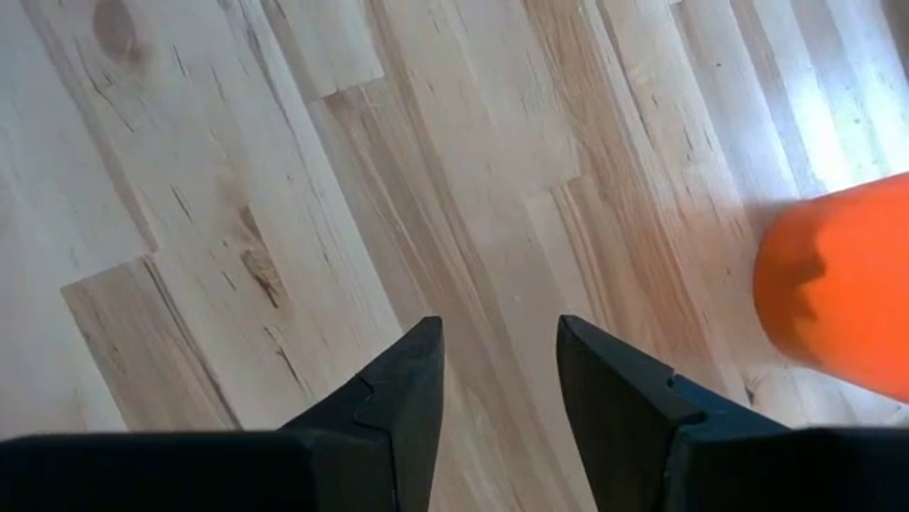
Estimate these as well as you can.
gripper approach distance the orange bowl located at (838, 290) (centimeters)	11
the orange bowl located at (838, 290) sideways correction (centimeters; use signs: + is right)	+18
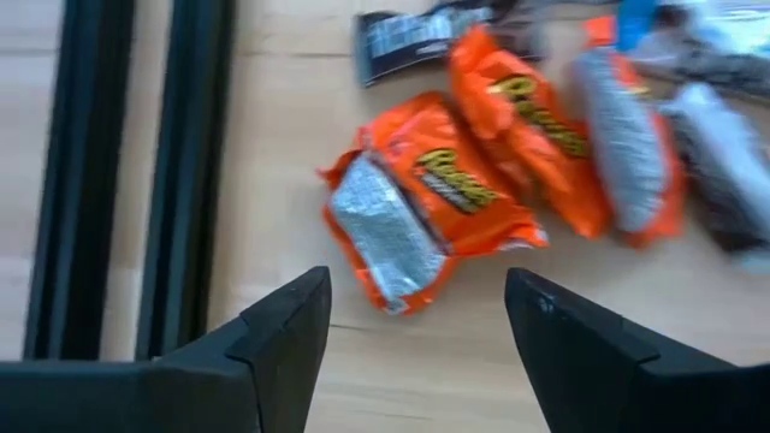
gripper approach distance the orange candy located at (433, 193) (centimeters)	5
